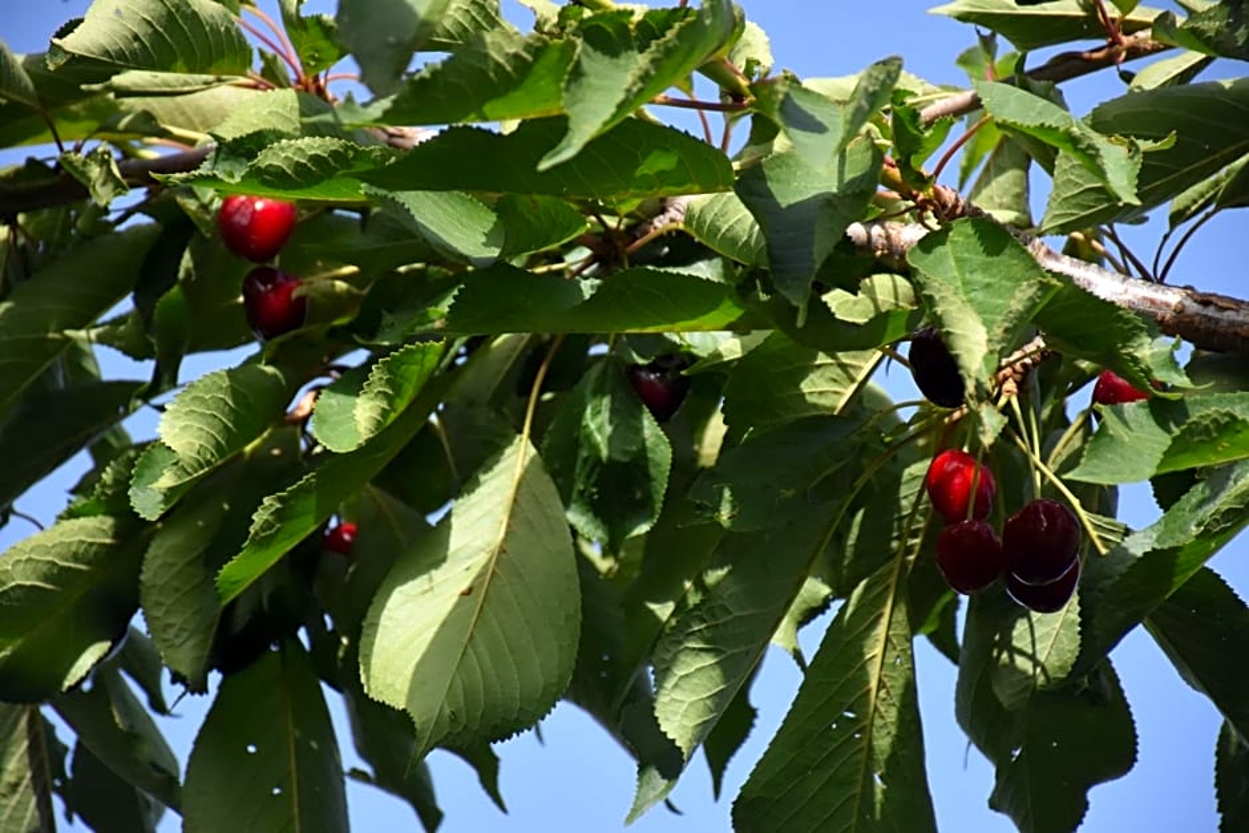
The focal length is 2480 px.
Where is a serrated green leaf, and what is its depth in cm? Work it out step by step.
Location: (573, 180)
Opposite edges: (358, 174), (727, 164)
Size in the image = √((727 - 358)² + (174 - 164)²) = 369 px
Actual size ≈ 9.4 cm
Distance from the camera = focal length × actual size / size in the image = 2480 × 9.4 / 369 = 63.2 cm
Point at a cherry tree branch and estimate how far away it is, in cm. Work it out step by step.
Location: (1055, 72)
Opposite edges: (920, 114), (1169, 45)
Size in the image = √((1169 - 920)² + (114 - 45)²) = 258 px
Actual size ≈ 8.8 cm
Distance from the camera = focal length × actual size / size in the image = 2480 × 8.8 / 258 = 84.6 cm
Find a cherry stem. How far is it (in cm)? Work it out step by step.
Location: (1064, 494)
Opposite edges: (1013, 433), (1107, 552)
Size in the image = √((1107 - 1013)² + (552 - 433)²) = 152 px
Actual size ≈ 4.5 cm
Distance from the camera = focal length × actual size / size in the image = 2480 × 4.5 / 152 = 73.4 cm
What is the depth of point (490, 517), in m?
0.767
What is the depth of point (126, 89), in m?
0.858
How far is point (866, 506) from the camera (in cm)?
79.3
